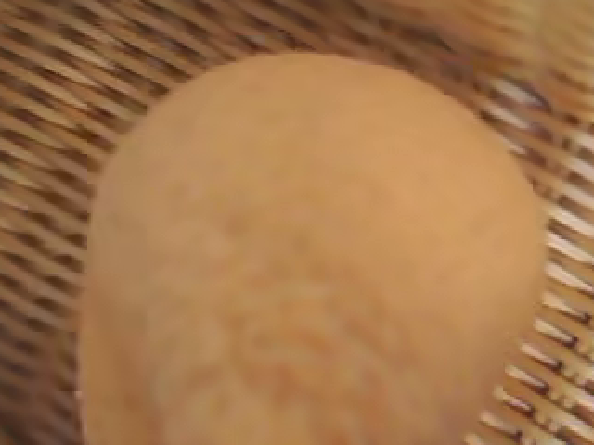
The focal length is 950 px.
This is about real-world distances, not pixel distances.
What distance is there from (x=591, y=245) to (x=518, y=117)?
0.029 metres

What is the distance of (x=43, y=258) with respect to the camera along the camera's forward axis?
0.648 ft

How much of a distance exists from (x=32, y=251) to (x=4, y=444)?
0.040m

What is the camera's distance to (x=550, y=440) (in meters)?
0.188

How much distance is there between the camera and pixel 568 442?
188 millimetres

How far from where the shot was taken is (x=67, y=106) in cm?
19.9

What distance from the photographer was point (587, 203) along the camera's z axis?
18.9cm

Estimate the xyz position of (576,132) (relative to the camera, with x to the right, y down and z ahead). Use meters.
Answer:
(0.055, -0.018, 0.189)

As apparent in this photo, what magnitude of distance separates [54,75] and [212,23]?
35mm

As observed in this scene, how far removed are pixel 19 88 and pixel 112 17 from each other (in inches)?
0.97

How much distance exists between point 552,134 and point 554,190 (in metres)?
0.011

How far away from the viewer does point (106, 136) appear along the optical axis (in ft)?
0.649

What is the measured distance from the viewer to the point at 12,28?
201 mm

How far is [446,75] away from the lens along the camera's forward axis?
193mm

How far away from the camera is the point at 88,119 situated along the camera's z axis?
0.651 feet

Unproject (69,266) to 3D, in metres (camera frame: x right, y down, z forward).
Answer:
(-0.047, 0.009, 0.197)

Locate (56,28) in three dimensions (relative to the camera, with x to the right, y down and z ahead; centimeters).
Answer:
(-5.1, -4.1, 20.0)
